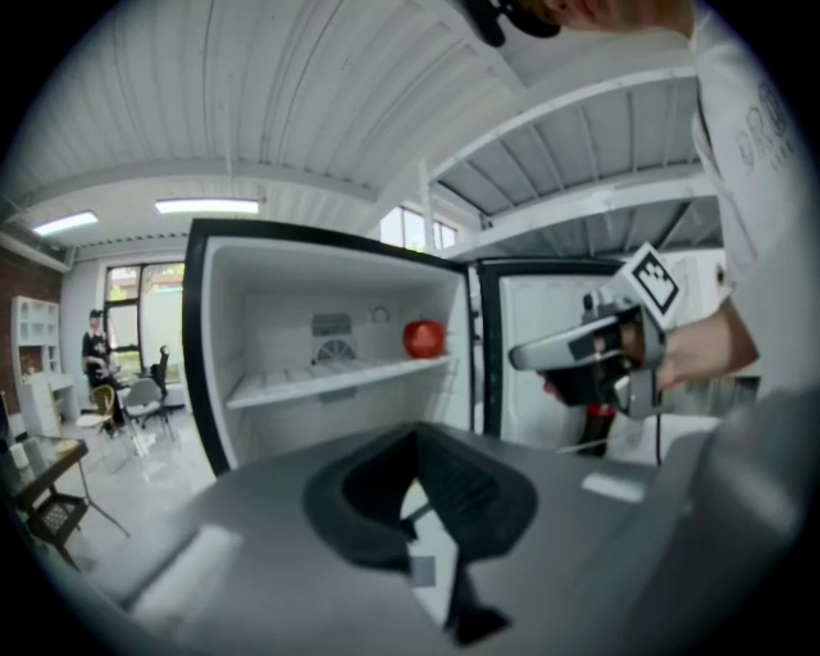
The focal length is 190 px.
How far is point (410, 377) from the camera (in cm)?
47.9
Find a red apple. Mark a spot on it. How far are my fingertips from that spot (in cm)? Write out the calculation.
Where the fingertips would meet: at (425, 416), depth ≈ 11.0 cm
Red apple: at (424, 338), depth ≈ 32.7 cm
Forward = object depth − fingertip depth = 32.7 − 11.0 = 21.7 cm
Right of the fingertips ≈ 1.4 cm
Down from the fingertips ≈ -3.4 cm
Distance = √(forward² + right² + down²) = √(21.7² + 1.4² + (-3.4)²) = 22.0 cm
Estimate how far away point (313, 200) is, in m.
2.139
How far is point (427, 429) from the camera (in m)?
0.099
